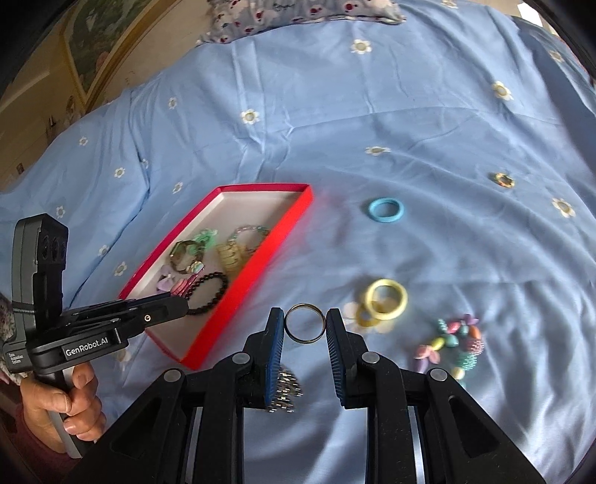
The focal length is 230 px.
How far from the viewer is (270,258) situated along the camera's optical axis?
26.8cm

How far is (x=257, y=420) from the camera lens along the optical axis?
0.14 metres

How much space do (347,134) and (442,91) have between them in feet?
0.76

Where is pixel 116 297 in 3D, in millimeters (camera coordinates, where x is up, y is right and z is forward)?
(-90, -399, 367)

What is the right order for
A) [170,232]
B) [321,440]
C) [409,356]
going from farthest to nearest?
[170,232], [409,356], [321,440]

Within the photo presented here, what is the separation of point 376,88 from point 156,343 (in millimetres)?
574

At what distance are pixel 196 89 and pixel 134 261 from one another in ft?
1.64

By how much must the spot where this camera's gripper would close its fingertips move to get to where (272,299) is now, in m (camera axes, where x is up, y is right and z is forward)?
(-0.007, -0.031, 0.094)

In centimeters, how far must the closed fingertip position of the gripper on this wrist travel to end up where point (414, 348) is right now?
8.8

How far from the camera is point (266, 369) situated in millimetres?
71

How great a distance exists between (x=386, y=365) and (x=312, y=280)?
15.9cm

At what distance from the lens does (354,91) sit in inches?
15.52

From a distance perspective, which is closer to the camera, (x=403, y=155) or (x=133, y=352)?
(x=133, y=352)

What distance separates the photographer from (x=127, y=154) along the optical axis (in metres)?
0.65

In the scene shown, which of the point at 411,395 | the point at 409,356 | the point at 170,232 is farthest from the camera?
the point at 170,232

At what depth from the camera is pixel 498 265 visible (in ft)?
0.50

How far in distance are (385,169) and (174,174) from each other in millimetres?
655

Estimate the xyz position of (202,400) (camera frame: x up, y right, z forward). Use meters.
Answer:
(-0.048, -0.033, 0.060)

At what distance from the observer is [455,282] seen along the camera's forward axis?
166mm

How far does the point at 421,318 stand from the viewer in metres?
0.16

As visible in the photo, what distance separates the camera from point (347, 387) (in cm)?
6.6

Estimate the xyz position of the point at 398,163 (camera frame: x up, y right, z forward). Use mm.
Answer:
(142, 146, 310)

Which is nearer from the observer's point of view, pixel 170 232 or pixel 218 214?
pixel 170 232

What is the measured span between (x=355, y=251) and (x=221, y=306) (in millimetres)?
146

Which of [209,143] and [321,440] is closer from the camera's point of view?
[321,440]

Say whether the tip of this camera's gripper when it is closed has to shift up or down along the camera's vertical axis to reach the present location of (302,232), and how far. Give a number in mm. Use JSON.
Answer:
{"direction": "up", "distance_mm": 66}

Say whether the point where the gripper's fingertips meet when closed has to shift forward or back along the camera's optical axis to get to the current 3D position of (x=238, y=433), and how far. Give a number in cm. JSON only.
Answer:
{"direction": "back", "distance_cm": 8.4}
